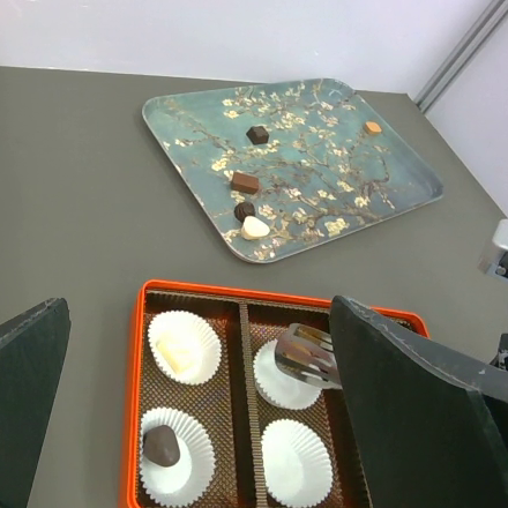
1. Claim one: the brown block at 245,182 sits left of the dark chocolate at 162,446. Claim two: the brown block at 245,182 sits right of the dark chocolate at 162,446. Which claim is true, the second claim or the first claim?
the second claim
2. Imagine showing someone this image flipped left-to-right; which object would they see farther right, the dark chocolate at 162,446 or the brown block at 245,182?
the dark chocolate
3. If paint floods the photo upward from the bottom, does the brown block at 245,182 stay clear of it longer than the pale chocolate at 180,348?
yes
